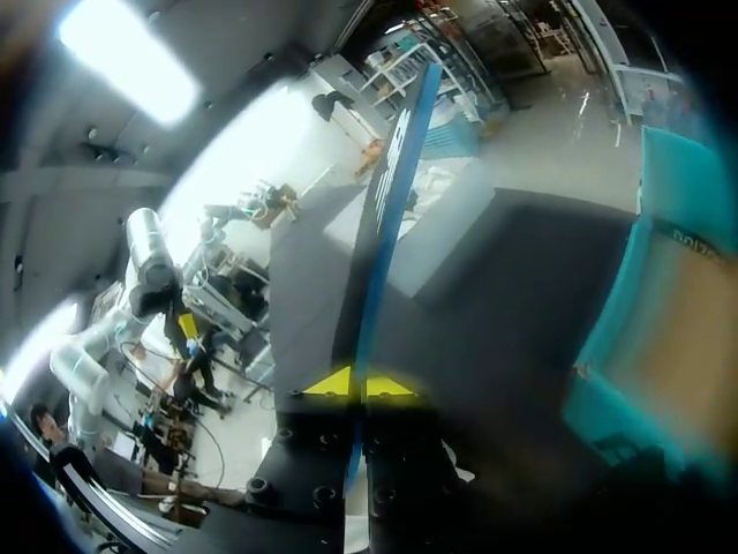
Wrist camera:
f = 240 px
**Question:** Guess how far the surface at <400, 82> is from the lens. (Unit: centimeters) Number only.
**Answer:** 288.2

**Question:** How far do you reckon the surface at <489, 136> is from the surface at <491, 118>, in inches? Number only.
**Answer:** 14.1

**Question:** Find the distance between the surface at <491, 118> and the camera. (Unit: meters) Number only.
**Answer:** 2.271

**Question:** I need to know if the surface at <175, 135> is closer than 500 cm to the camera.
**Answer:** Yep

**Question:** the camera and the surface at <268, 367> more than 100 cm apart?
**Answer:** Yep

